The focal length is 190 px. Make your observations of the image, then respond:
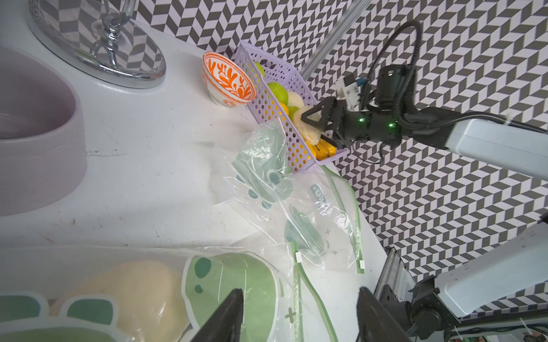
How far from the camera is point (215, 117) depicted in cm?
39.2

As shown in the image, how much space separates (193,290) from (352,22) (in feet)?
2.750

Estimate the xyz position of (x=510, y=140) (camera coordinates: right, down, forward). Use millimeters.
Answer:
(309, -57, 267)

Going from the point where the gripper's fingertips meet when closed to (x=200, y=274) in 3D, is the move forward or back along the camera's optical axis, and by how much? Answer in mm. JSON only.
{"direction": "forward", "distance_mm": 84}

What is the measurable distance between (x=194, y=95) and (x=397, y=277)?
0.712 m

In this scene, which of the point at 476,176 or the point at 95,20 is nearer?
the point at 95,20

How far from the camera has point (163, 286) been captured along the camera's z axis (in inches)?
6.13

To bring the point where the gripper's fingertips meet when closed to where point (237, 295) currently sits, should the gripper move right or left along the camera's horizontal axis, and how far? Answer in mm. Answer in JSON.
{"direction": "left", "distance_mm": 23}

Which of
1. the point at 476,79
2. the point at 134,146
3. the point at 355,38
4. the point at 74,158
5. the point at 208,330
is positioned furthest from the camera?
the point at 355,38

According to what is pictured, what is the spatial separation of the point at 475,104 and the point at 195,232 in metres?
0.741

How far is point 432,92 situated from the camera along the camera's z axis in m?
0.574

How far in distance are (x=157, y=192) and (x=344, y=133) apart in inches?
13.81

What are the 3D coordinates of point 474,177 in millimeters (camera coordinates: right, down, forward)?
(528, -16, 547)

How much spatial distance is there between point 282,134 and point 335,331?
35.4cm

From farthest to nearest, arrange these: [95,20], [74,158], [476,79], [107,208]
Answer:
[476,79]
[95,20]
[107,208]
[74,158]

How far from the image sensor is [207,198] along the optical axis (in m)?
0.292

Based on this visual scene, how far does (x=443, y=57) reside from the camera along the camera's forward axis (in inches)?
21.56

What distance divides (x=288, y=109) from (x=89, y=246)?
437 millimetres

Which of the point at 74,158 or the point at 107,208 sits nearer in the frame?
the point at 74,158

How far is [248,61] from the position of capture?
43.9 centimetres

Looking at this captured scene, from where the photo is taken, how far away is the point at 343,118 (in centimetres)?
40.1

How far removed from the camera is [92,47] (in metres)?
0.264

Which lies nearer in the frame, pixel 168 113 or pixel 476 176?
pixel 168 113

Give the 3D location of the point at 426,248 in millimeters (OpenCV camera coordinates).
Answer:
(465, 208, 650)

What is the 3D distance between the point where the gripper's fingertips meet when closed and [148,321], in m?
0.118

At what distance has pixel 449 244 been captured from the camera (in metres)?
0.612

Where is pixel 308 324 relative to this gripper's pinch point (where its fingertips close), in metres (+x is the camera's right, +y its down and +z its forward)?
(0.030, 0.164, 0.215)
